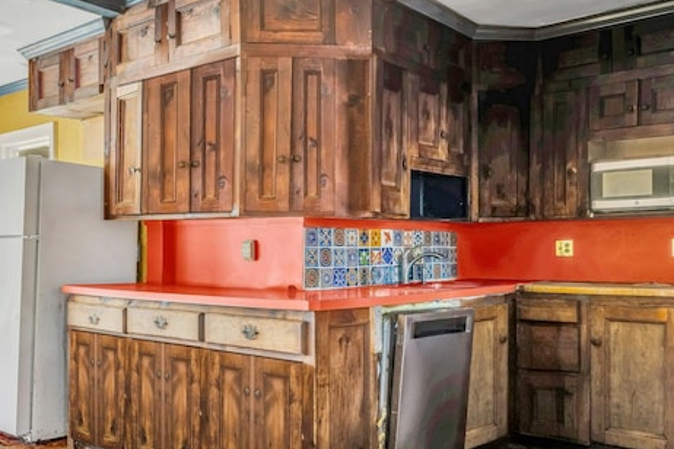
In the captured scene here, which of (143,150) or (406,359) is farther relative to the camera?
(143,150)

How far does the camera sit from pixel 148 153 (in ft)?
12.6

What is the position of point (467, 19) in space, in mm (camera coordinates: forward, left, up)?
(4066, -761, 1196)

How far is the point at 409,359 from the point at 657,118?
6.77 feet

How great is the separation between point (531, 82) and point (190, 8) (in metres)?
2.09

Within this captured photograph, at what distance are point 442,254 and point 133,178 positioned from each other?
1.99 metres

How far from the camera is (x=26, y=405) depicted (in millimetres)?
3710

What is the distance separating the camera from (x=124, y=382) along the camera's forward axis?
11.0 feet

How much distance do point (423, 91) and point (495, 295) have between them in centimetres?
119

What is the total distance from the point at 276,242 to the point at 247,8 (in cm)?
118

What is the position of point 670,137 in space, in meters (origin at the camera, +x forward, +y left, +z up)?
(3.81, -1.82, 0.47)

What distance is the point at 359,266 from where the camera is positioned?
376 cm

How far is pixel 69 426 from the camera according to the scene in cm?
365

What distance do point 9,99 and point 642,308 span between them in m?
5.28

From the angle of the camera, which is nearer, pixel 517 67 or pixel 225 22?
pixel 225 22

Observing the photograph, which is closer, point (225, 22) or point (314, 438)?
point (314, 438)

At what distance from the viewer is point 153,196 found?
380 centimetres

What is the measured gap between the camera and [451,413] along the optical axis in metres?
3.21

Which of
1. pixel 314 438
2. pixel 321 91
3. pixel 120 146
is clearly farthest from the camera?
pixel 120 146

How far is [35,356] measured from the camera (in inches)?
147

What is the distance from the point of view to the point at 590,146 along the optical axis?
160 inches

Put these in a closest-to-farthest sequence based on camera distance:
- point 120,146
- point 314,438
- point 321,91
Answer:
point 314,438 < point 321,91 < point 120,146

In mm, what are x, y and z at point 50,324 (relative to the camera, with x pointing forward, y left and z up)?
(3790, 1621, -565)
